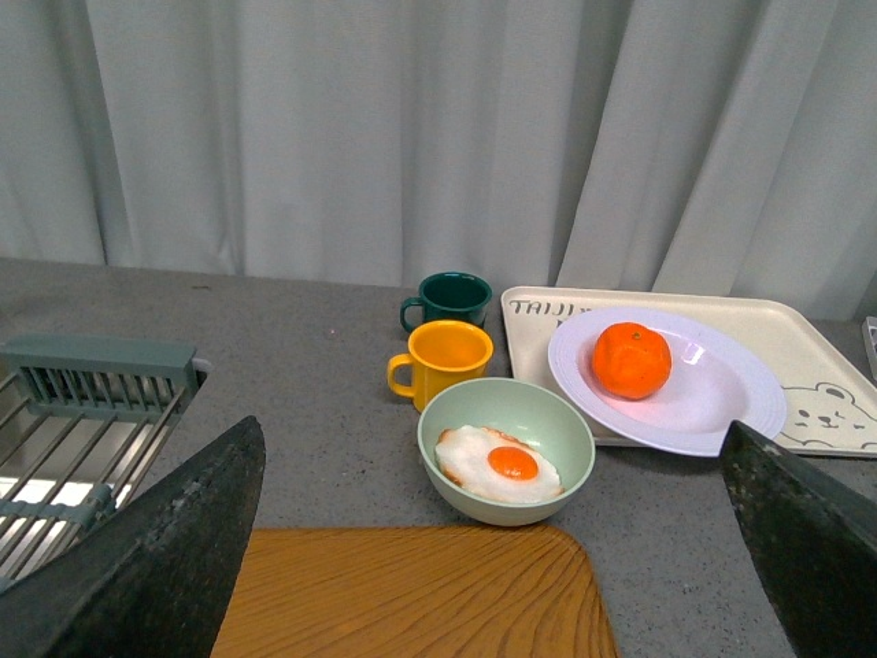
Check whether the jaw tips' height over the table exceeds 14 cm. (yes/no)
yes

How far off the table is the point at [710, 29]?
Its height is 32.0 cm.

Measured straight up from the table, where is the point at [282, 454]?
Its height is 0.0 cm.

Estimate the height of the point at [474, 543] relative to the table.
It's 1.5 cm up.

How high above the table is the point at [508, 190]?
Its height is 14.6 cm.

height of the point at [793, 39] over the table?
Its height is 31.6 cm.

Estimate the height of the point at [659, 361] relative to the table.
It's 5.5 cm up.

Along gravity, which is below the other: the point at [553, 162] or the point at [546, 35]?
It's the point at [553, 162].

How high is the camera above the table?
The camera is at 34.4 cm.

